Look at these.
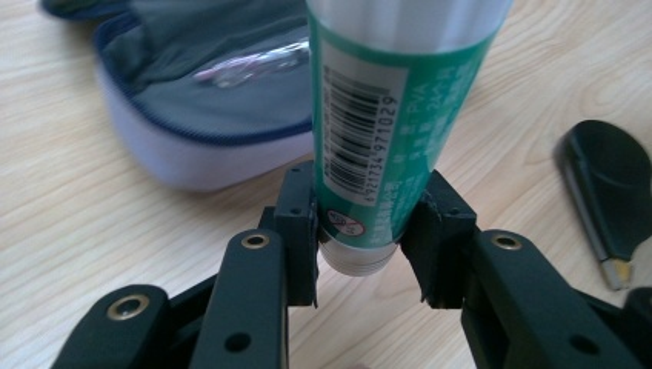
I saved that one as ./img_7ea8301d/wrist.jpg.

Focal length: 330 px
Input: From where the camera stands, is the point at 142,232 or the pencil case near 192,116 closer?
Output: point at 142,232
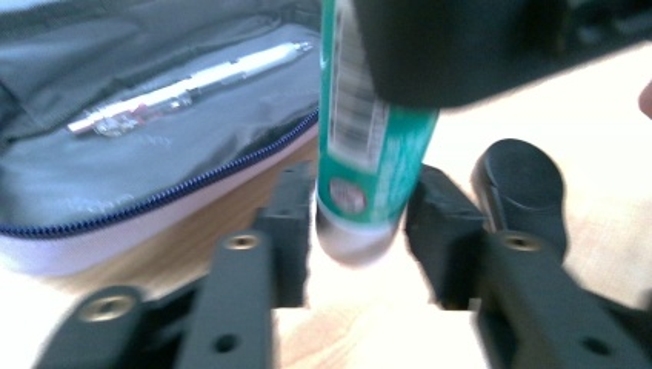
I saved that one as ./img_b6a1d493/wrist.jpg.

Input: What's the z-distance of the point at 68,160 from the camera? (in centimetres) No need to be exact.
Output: 15
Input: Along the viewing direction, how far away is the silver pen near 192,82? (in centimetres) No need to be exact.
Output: 18
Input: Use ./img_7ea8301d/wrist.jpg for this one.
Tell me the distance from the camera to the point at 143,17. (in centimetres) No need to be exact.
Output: 17
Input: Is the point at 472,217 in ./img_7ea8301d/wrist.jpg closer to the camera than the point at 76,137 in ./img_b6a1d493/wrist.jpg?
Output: yes
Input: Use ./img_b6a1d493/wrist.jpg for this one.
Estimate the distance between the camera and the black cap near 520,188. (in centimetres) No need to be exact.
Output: 18
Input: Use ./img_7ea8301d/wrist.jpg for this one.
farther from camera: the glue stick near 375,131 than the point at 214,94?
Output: no
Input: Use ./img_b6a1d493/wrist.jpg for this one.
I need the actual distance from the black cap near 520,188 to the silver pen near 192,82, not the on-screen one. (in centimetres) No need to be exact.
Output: 19
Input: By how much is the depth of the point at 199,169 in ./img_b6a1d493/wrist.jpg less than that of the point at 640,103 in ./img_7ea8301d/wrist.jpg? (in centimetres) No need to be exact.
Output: 9
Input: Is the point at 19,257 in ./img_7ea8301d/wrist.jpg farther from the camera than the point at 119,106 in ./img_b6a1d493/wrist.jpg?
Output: no
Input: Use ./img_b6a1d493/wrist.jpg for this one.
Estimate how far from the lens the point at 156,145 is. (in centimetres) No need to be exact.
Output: 17
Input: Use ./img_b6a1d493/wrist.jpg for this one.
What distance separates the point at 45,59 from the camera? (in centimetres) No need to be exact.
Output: 16
